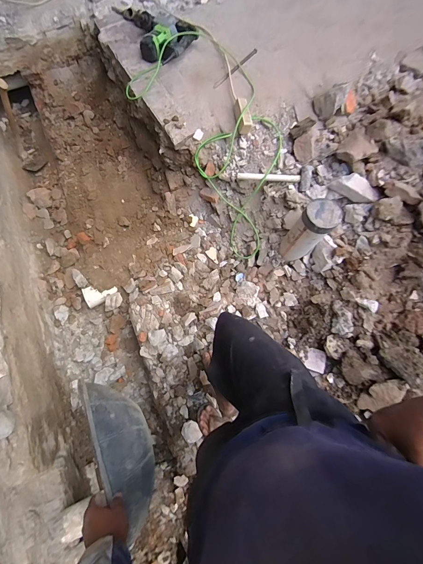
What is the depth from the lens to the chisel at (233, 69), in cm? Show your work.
Edges: (214, 87), (257, 49)
Actual size across the view ≈ 27.6 cm
Size in pixels = √((257 - 214)² + (87 - 49)²) = 57 px
Focal length ≈ 290 px
Distance from the camera = focal length · actual size / size in pixels = 290 · 27.6 / 57 = 140.4 cm
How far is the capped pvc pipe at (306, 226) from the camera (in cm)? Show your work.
Edges: (281, 256), (336, 203)
Actual size across the view ≈ 30.2 cm
Size in pixels = √((336 - 281)² + (256 - 203)²) = 76 px
Distance from the camera = focal length · actual size / size in pixels = 290 · 30.2 / 76 = 115.2 cm
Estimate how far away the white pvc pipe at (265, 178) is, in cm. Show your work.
Edges: (236, 176), (300, 179)
Actual size across the view ≈ 27.3 cm
Size in pixels = √((300 - 236)² + (179 - 176)²) = 64 px
Distance from the camera = focal length · actual size / size in pixels = 290 · 27.3 / 64 = 123.7 cm
